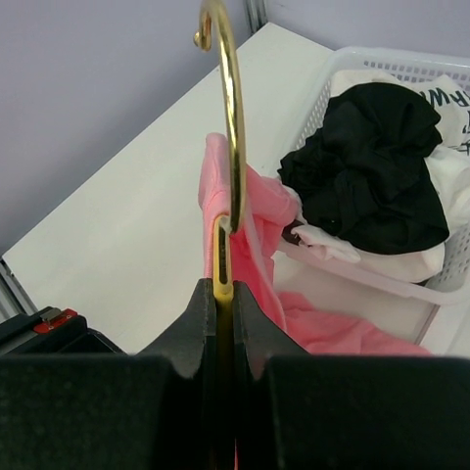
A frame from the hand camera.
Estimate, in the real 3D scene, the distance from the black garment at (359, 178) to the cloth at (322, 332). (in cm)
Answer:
Approximately 19.8 centimeters.
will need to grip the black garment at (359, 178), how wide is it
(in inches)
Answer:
Approximately 6.5 inches.
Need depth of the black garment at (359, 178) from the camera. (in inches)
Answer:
Approximately 15.8 inches.
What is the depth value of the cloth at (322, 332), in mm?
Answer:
Approximately 480 millimeters.
